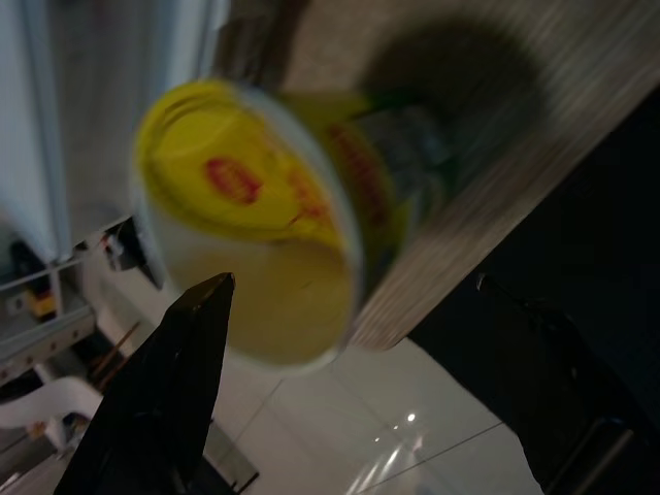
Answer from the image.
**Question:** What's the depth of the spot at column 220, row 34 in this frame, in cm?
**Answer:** 15.8 cm

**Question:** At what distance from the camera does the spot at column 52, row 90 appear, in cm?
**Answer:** 15.0 cm

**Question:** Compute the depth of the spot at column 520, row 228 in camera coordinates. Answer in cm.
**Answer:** 17.3 cm

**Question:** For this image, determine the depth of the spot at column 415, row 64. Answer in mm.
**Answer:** 159 mm

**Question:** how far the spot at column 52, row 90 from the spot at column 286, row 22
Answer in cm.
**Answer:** 9.3 cm

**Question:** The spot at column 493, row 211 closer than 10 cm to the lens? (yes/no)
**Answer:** No

